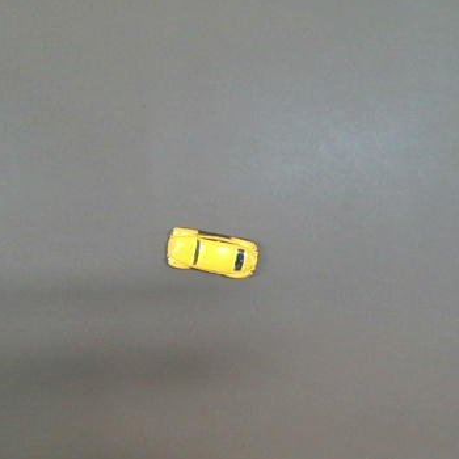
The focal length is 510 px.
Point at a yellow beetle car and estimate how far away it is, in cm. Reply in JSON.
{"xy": [217, 253], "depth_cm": 57.4}
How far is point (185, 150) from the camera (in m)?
0.599
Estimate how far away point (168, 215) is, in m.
0.613
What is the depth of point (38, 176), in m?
0.607
